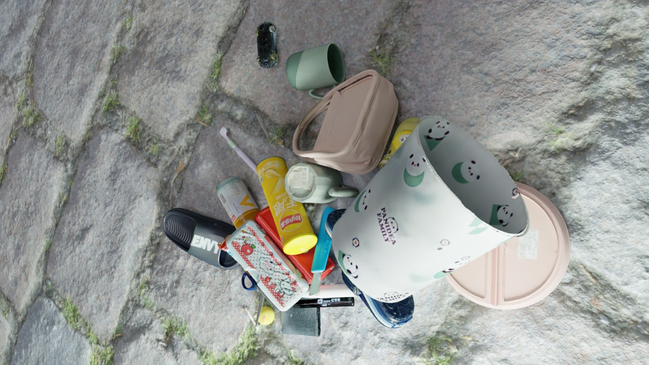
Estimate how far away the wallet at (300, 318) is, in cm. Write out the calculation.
Opposite edges: (281, 320), (320, 320)
Actual size across the view ≈ 8.4 cm
Apparent size = 320 − 281 = 39 px
Focal length ≈ 470 px
Depth = focal length × actual size / apparent size = 470 × 8.4 / 39 = 101.2 cm
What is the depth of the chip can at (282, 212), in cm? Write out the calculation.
Opposite edges: (269, 157), (302, 253)
Actual size across the view ≈ 21.5 cm
Apparent size = √((302 − 269)² + (253 − 157)²) = 102 px
Depth = focal length × actual size / apparent size = 470 × 21.5 / 102 = 99.1 cm
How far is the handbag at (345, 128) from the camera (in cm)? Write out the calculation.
Opposite edges: (371, 69), (330, 167)
Actual size across the view ≈ 21.4 cm
Apparent size = √((371 − 330)² + (167 − 69)²) = 106 px
Depth = focal length × actual size / apparent size = 470 × 21.4 / 106 = 94.9 cm
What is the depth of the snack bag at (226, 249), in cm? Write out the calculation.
Opposite edges: (228, 235), (247, 273)
Actual size across the view ≈ 9.6 cm
Apparent size = √((247 − 228)² + (273 − 235)²) = 42 px
Depth = focal length × actual size / apparent size = 470 × 9.6 / 42 = 107.4 cm
